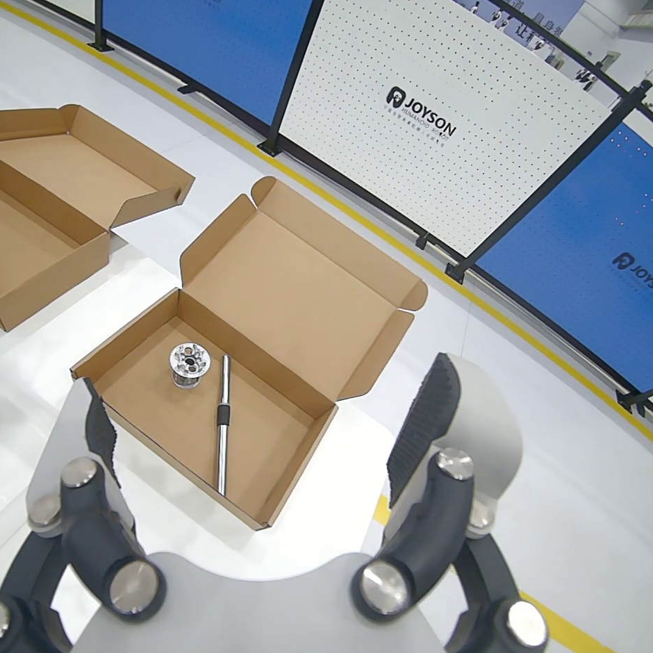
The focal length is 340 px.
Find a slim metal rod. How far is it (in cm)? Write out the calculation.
Location: (227, 360)
Edge pixels: (219, 492), (226, 354)
Size in pixels = √((226 - 219)² + (492 - 354)²) = 138 px
Real size ≈ 19.8 cm
Depth = focal length · real size / size in pixels = 340 · 19.8 / 138 = 48.8 cm
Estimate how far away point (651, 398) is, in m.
1.692
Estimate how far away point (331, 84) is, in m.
1.463
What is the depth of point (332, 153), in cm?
165.0
